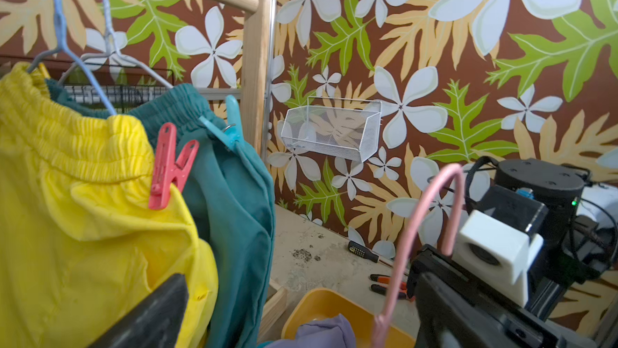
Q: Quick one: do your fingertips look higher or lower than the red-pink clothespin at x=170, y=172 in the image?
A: Lower
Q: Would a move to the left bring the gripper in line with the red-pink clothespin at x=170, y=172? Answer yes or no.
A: Yes
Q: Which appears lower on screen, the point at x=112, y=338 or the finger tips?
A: The point at x=112, y=338
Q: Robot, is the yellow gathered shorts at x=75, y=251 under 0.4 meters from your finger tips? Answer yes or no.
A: Yes
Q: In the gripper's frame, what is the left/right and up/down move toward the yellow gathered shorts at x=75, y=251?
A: Left by 8.9 inches, down by 3.8 inches
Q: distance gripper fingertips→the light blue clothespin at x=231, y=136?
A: 5.2 inches
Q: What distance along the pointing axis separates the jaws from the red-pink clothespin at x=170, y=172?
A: 3.0 inches
